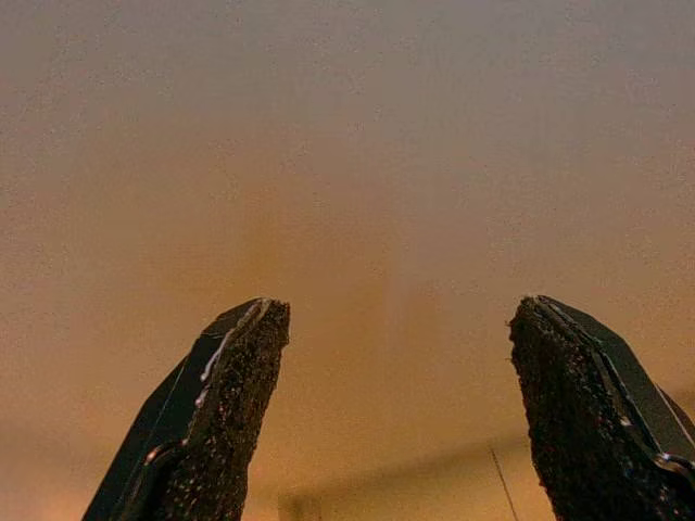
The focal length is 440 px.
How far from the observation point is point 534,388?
0.306 ft

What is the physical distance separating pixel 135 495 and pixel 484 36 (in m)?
0.137

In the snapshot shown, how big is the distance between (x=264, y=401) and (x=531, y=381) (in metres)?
0.060

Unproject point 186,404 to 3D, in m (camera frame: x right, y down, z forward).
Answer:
(-0.026, 0.023, 0.071)

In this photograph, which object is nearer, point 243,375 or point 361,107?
point 243,375

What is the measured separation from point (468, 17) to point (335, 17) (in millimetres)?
38

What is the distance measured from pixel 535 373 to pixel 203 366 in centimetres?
6.7

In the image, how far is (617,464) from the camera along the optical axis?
65 mm

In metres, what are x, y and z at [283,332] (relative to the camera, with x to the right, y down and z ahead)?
(-0.017, 0.019, 0.115)

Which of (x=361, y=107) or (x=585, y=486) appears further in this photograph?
(x=361, y=107)

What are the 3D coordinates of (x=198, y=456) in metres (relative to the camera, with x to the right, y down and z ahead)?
(-0.023, 0.030, 0.066)

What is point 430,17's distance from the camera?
122 mm

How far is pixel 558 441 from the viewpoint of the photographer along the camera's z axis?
0.268ft

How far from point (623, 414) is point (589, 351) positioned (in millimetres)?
13

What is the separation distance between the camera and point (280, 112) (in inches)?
5.29

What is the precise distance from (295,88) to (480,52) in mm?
56

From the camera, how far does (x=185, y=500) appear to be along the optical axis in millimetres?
64

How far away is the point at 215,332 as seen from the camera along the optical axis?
0.086 m

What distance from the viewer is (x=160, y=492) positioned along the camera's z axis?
0.061m

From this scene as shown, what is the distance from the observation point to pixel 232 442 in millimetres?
78
